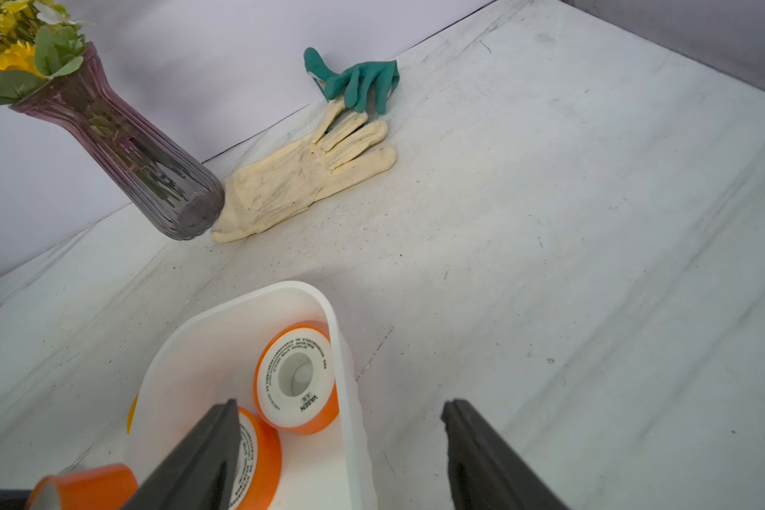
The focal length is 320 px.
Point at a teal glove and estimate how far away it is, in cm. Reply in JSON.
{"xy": [359, 77], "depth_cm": 40.4}
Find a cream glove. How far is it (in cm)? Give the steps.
Pixel: (272, 189)
Opposite edges: (225, 202), (384, 122)
Size in the image = √((384 - 225)² + (202 - 122)²) = 178 px
Actual size ≈ 23.4 cm
Depth = focal length × actual size / size in the image = 320 × 23.4 / 178 = 42.1 cm
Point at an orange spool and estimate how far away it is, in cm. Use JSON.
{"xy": [259, 442], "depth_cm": 22.8}
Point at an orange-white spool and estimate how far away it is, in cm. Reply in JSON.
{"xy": [295, 372], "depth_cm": 25.8}
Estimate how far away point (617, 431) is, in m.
0.180
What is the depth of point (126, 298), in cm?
43.6
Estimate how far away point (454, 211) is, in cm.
30.4
